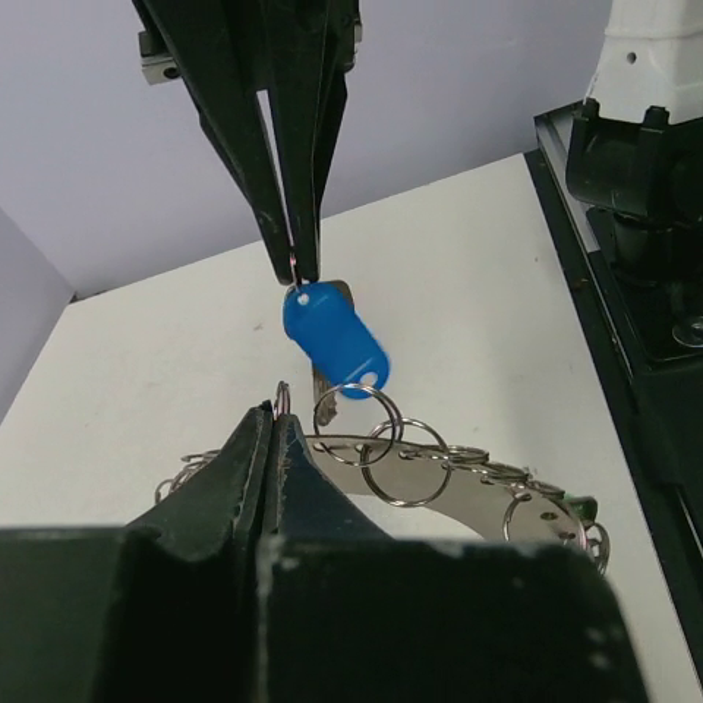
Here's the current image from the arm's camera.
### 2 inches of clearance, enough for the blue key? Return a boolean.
true

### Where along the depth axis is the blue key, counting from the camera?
around 7.6 inches

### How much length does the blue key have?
around 1.8 inches

